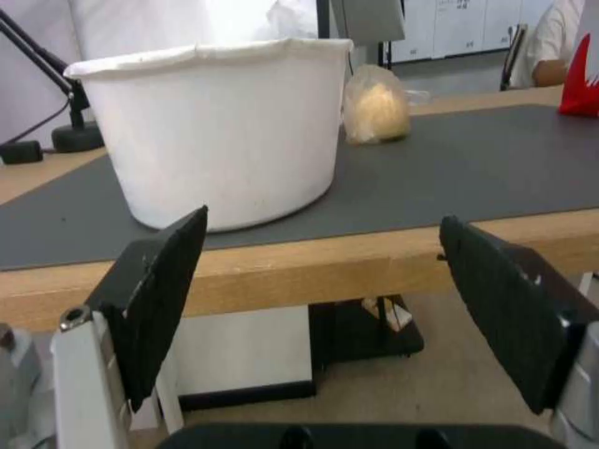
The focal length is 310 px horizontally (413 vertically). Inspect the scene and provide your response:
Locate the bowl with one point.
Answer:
[218, 125]

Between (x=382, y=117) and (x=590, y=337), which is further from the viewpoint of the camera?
(x=382, y=117)

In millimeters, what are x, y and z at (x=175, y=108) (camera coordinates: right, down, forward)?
(-75, -53, 183)

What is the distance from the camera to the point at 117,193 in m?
0.325

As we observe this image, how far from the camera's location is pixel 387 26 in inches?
68.93

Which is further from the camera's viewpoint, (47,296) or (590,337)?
(47,296)

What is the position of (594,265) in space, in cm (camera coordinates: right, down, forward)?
(19.3, 2.0, 19.5)

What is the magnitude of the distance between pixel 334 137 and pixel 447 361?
1.156 metres

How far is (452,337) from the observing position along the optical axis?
1257 millimetres

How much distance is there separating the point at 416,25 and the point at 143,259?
3.146 meters

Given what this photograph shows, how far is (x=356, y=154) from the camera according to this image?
376 millimetres

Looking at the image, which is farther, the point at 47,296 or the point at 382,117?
the point at 382,117

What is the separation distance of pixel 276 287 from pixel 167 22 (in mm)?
754

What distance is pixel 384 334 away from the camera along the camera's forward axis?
4.000 ft

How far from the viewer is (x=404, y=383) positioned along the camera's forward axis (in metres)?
1.098

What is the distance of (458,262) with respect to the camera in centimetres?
11.1

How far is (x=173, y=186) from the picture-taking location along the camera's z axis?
207 mm

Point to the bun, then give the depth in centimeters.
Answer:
(374, 113), 39.7 centimeters

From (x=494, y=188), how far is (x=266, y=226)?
0.195 meters
